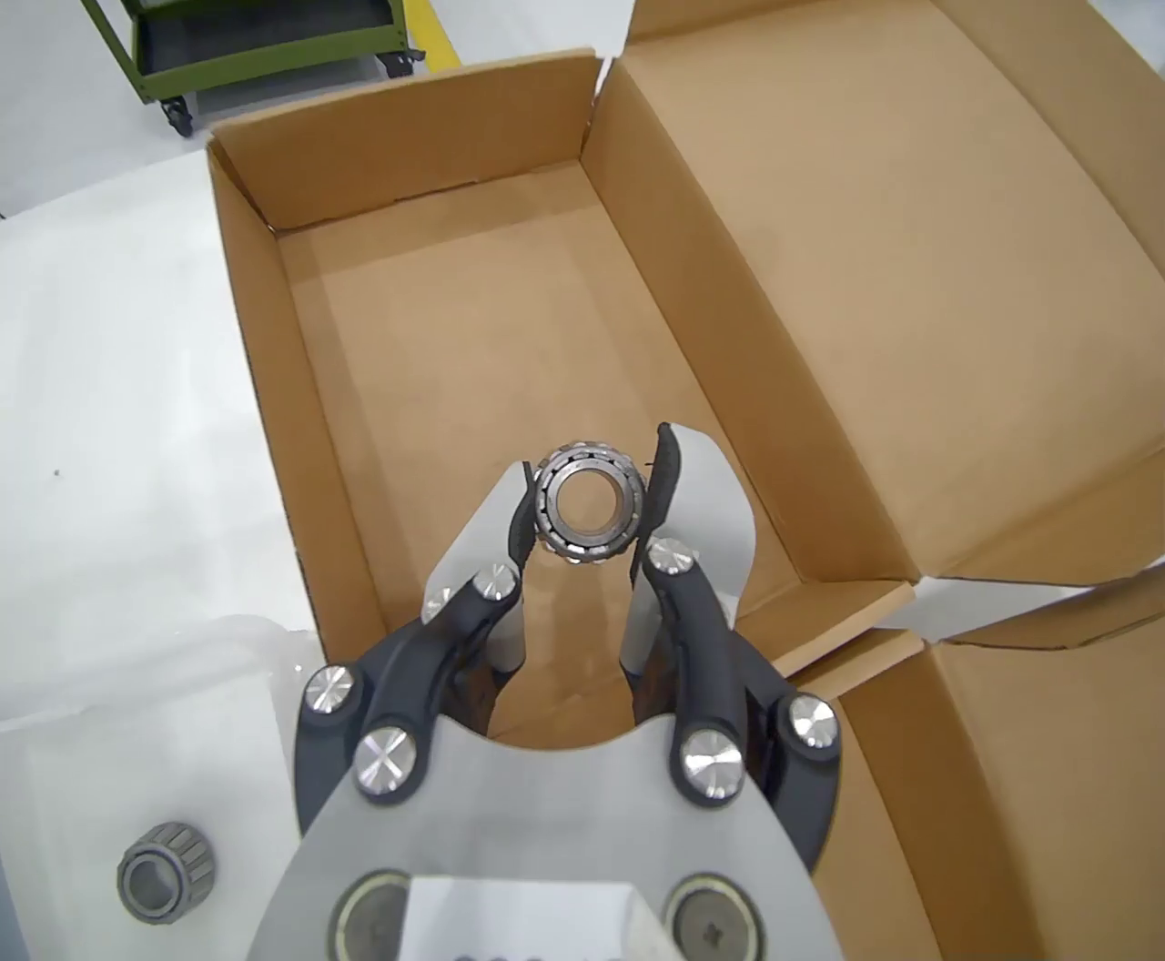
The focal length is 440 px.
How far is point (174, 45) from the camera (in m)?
0.932
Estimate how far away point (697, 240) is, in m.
0.220
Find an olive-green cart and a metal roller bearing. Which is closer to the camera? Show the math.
Olive-green cart: at (187, 45), depth ≈ 93.5 cm
Metal roller bearing: at (616, 469), depth ≈ 12.6 cm
Comparison: 12.6 < 93.5
Closer to the camera: metal roller bearing
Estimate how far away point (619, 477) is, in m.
0.125
